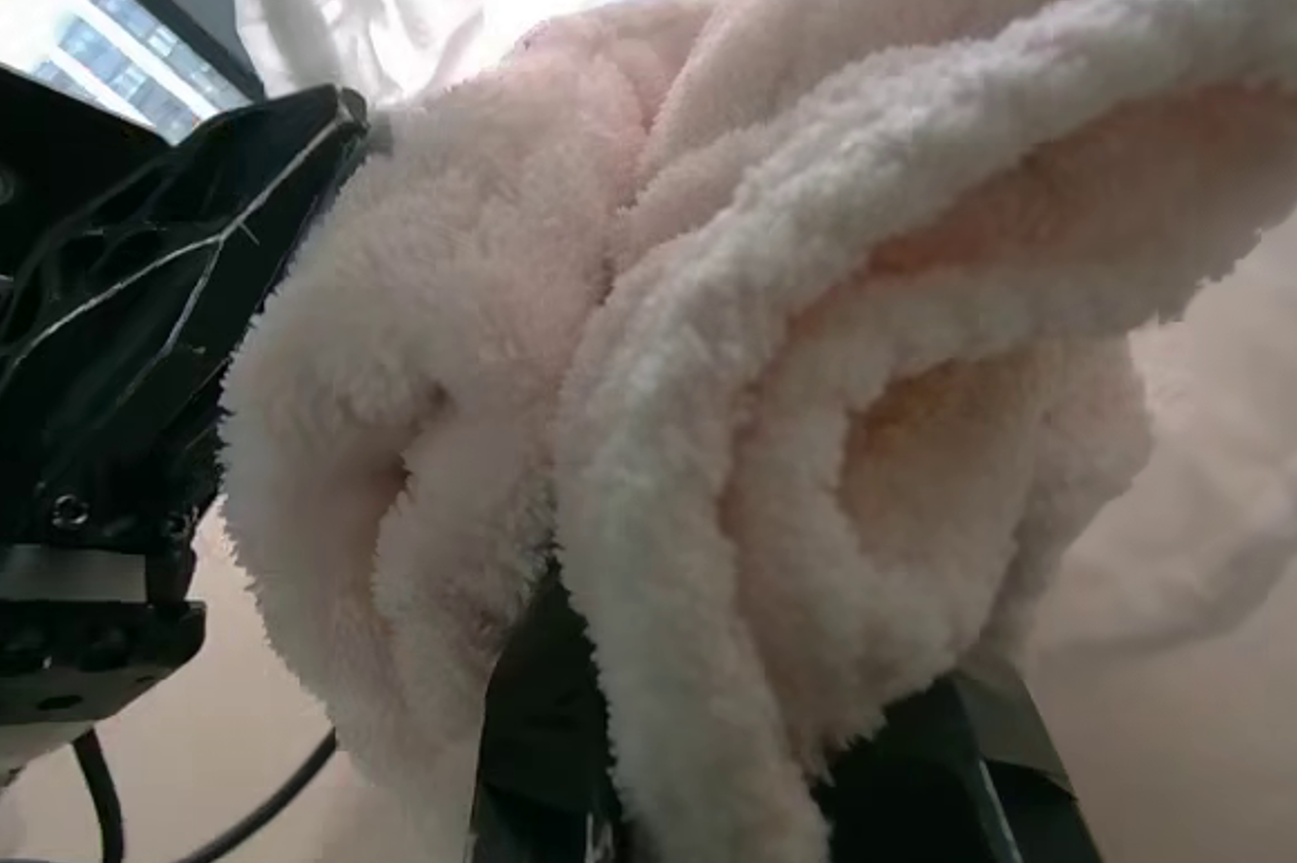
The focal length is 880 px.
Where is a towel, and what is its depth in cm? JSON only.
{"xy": [743, 298], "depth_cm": 5.4}
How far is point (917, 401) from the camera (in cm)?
6.1
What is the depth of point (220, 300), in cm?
8.7
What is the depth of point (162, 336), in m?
0.089
